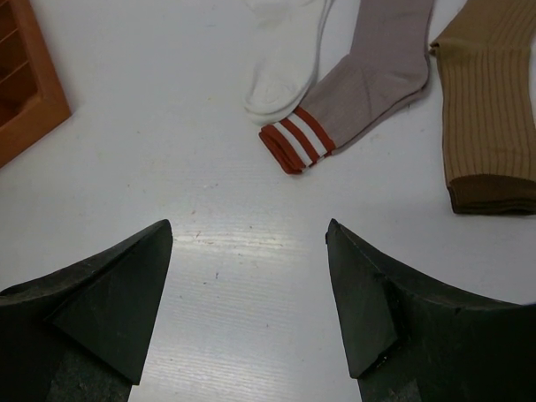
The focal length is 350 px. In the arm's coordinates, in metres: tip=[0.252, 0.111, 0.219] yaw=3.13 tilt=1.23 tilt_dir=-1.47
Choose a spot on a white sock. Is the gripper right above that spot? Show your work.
White sock: pixel (289, 6)
Going straight down, the gripper lands at: (324, 275)
Error right in the image: about -0.025 m
Error up in the image: about 0.342 m
Image right, in the arm's axes = (cos(yaw), sin(yaw)) = (cos(3.13), sin(3.13)) = (-1.000, 0.012)
Image up, in the arm's axes = (-sin(yaw), cos(yaw)) = (-0.012, -1.000)
Move = error right * image right + error up * image up = -0.025 * (-1.000, 0.012) + 0.342 * (-0.012, -1.000) = (0.021, -0.342) m
Target = tip + move = (0.252, 0.111) + (0.021, -0.342) = (0.273, -0.231) m
Length of the move = sqrt(0.021^2 + (-0.342)^2) = 0.343 m
Lined up (within 0.02 m)? 0.343 >= 0.02, so no
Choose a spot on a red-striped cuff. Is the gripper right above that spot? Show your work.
Red-striped cuff: pixel (297, 140)
Going straight down, the gripper lands at: (324, 275)
Error right in the image: about -0.020 m
Error up in the image: about 0.142 m
Image right, in the arm's axes = (cos(yaw), sin(yaw)) = (cos(3.13), sin(3.13)) = (-1.000, 0.012)
Image up, in the arm's axes = (-sin(yaw), cos(yaw)) = (-0.012, -1.000)
Move = error right * image right + error up * image up = -0.020 * (-1.000, 0.012) + 0.142 * (-0.012, -1.000) = (0.018, -0.142) m
Target = tip + move = (0.252, 0.111) + (0.018, -0.142) = (0.270, -0.031) m
Length of the move = sqrt(0.018^2 + (-0.142)^2) = 0.143 m
Lined up (within 0.02 m)? 0.143 >= 0.02, so no
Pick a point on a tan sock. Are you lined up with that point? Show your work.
Tan sock: pixel (481, 50)
Going straight down, the gripper lands at: (324, 275)
Error right in the image: about 0.173 m
Error up in the image: about 0.216 m
Image right, in the arm's axes = (cos(yaw), sin(yaw)) = (cos(3.13), sin(3.13)) = (-1.000, 0.012)
Image up, in the arm's axes = (-sin(yaw), cos(yaw)) = (-0.012, -1.000)
Move = error right * image right + error up * image up = 0.173 * (-1.000, 0.012) + 0.216 * (-0.012, -1.000) = (-0.176, -0.214) m
Target = tip + move = (0.252, 0.111) + (-0.176, -0.214) = (0.076, -0.103) m
Length of the move = sqrt((-0.176)^2 + (-0.214)^2) = 0.277 m
Lined up (within 0.02 m)? 0.277 >= 0.02, so no
